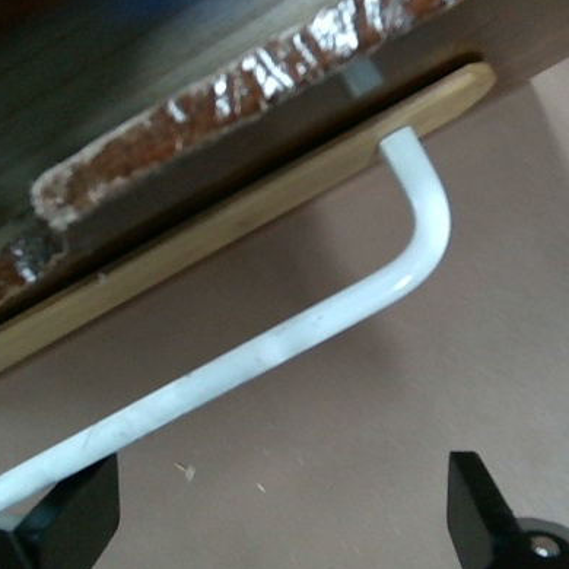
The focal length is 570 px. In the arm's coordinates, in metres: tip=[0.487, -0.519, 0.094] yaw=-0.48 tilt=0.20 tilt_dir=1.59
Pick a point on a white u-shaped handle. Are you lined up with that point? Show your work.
White u-shaped handle: at (385, 286)
Where the gripper would land: (317, 418)
Offset right in the image ≈ 0.031 m
Offset up in the image ≈ 0.053 m
Image right, in the arm's axes = (cos(yaw), sin(yaw)) = (cos(-0.48), sin(-0.48)) = (0.887, -0.462)
Image up, in the arm's axes = (-sin(yaw), cos(yaw)) = (0.462, 0.887)
Move = offset right · image right + offset up · image up = 0.031 · (0.887, -0.462) + 0.053 · (0.462, 0.887) = (0.052, 0.033) m
Goal = tip + move = (0.487, -0.519) + (0.052, 0.033) = (0.539, -0.486) m
Distance to move = √(0.052² + 0.033²) = 0.062 m
Lined up (within 0.02 m)? 0.062 ≥ 0.02, so no
